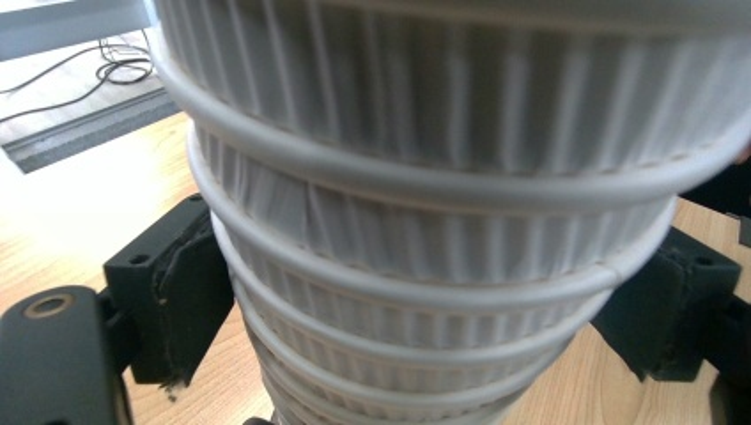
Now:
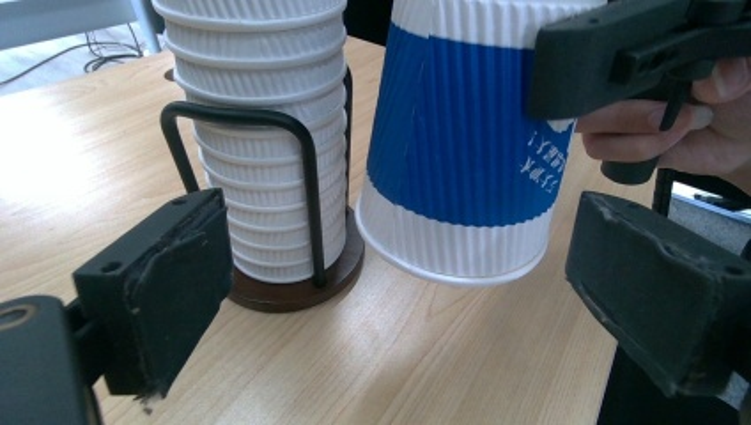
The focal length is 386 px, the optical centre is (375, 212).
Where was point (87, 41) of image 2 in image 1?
[99, 44]
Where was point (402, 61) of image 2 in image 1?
moved
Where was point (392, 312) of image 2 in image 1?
out of view
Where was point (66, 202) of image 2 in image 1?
hidden
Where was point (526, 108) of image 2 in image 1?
moved
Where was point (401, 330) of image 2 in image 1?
out of view
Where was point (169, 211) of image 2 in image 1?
on the gripper
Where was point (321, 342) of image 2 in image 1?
out of view
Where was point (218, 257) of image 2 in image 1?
on the gripper
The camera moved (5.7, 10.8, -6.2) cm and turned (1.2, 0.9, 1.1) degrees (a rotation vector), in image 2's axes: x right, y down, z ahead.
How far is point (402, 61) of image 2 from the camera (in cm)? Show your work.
In image 1: it moved, so can't triangulate
Depth by eye ~ 10.7 cm
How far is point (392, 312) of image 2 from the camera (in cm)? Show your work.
In image 1: out of view, so can't triangulate
Depth by eye ~ 23.9 cm
